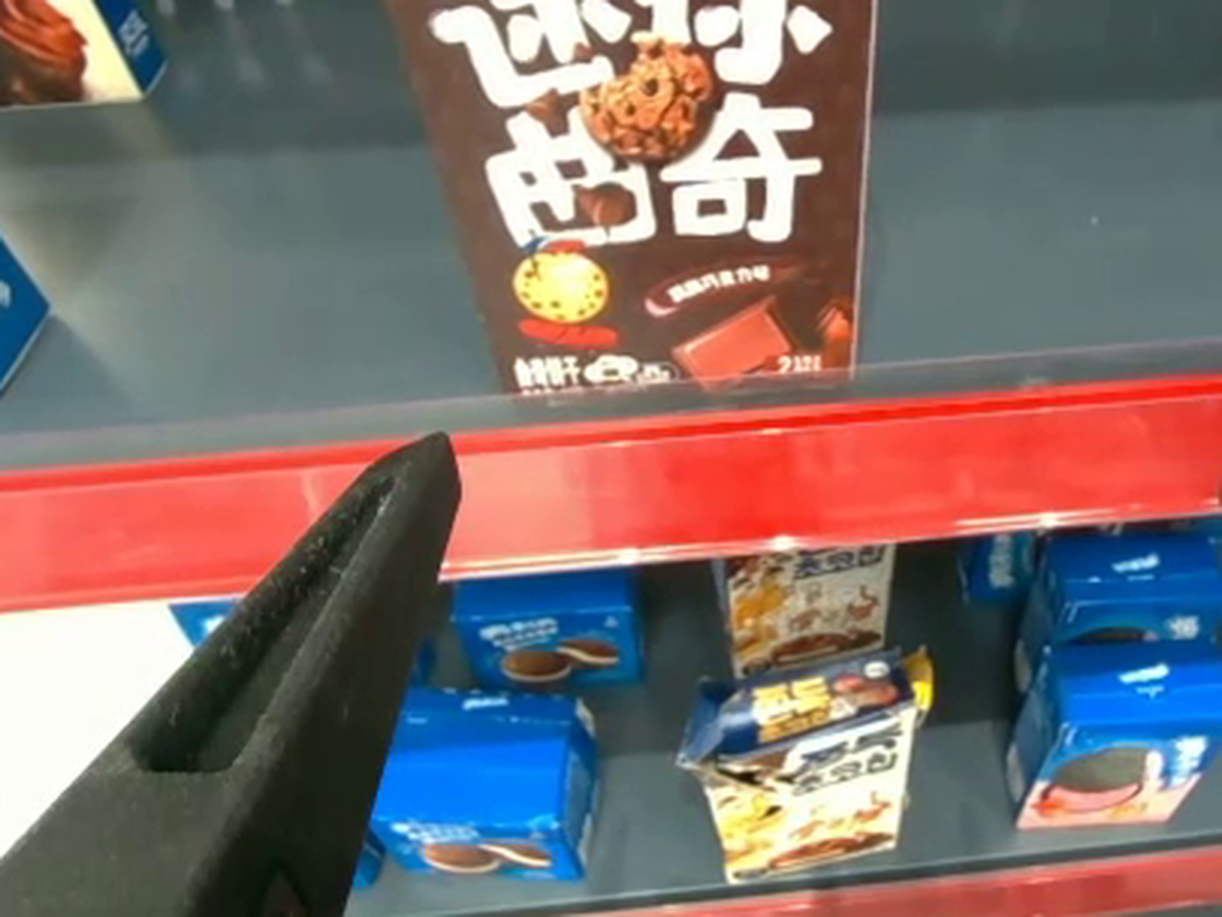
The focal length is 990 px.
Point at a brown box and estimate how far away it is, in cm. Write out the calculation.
Pixel: (644, 167)
Edges: (445, 182), (867, 182)
Size in the image = 867 - 445 = 422 px
Real size ≈ 9.0 cm
Depth = focal length * real size / size in the image = 990 * 9.0 / 422 = 21.1 cm
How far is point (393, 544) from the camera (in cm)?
10.5
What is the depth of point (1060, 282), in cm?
28.3
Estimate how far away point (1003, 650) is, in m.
0.684
